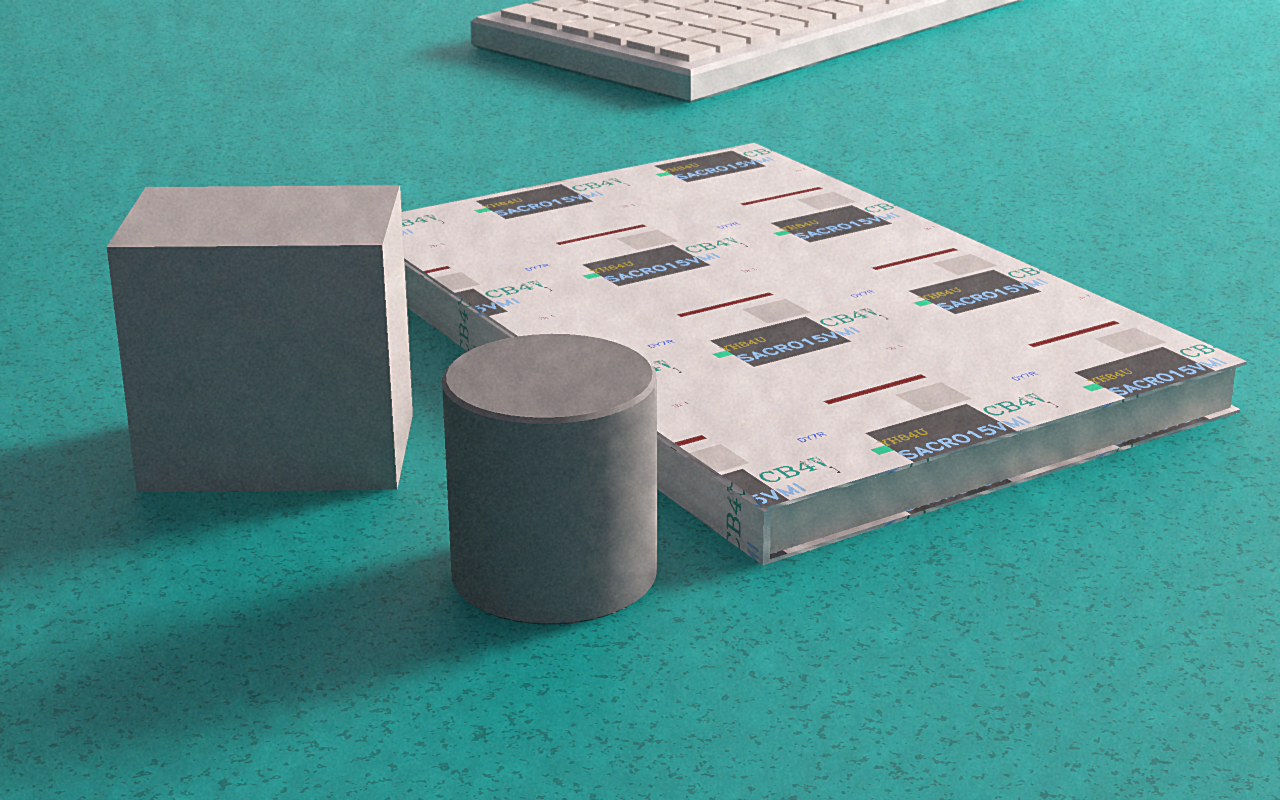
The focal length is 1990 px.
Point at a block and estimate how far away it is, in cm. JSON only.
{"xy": [264, 337], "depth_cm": 47.4}
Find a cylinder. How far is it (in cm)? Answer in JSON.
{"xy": [551, 477], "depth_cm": 41.7}
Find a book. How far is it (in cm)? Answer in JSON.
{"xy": [812, 340], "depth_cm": 53.8}
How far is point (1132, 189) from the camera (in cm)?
69.9
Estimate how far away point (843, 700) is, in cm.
40.6
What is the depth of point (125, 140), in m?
0.754
